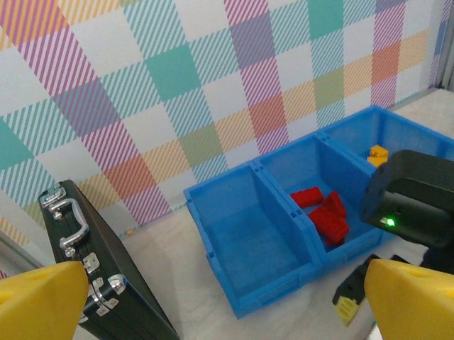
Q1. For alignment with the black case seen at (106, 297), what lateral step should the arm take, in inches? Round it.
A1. 5 in to the left

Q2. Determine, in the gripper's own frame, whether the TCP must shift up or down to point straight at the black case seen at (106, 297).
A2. Down

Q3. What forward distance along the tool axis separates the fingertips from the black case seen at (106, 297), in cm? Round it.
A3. About 14 cm

